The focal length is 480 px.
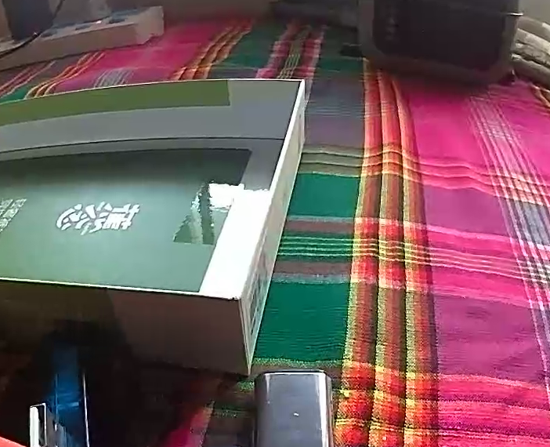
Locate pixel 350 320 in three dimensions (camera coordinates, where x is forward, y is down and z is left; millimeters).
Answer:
(157, 32, -25)

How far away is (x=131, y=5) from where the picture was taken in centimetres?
52.7

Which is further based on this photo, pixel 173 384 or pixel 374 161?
pixel 374 161

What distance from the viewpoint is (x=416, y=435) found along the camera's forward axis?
0.123 meters

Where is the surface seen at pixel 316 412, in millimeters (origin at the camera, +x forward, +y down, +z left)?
(120, 49, -11)

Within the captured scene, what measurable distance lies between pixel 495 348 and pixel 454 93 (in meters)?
0.234

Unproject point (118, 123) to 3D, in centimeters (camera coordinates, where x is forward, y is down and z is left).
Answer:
(25.7, -5.9, 8.6)

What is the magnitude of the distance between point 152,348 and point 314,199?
10.6 cm

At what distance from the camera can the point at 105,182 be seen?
23.3 cm

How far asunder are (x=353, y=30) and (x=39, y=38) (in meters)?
0.328

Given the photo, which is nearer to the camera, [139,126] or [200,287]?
[200,287]

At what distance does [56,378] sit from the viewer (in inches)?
4.73

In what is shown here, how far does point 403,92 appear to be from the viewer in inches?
12.64

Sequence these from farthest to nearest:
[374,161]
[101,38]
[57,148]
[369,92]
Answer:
[101,38]
[369,92]
[57,148]
[374,161]

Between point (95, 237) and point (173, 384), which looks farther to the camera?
point (95, 237)

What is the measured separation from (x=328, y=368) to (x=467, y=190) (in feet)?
0.418

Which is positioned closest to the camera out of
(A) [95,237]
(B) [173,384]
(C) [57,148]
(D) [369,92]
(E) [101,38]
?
(B) [173,384]

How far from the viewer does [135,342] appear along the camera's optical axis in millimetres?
138

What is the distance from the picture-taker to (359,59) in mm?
383

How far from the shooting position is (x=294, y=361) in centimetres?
14.5

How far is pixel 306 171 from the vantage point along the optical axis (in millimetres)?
234

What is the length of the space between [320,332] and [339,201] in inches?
3.00

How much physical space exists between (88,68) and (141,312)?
1.153 feet
